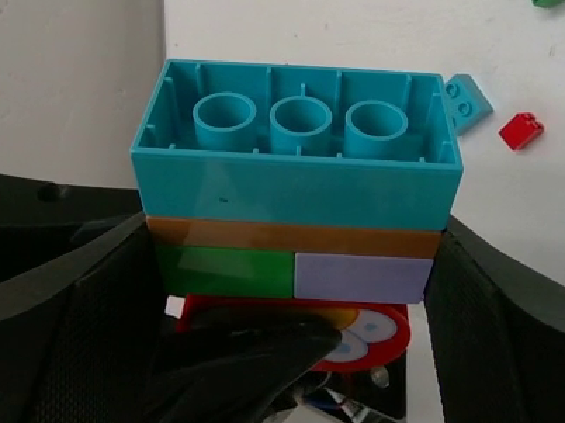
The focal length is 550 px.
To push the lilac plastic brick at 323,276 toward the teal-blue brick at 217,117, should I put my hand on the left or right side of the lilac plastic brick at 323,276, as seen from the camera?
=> right
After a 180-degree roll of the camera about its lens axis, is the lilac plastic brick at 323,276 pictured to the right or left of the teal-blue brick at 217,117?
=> left
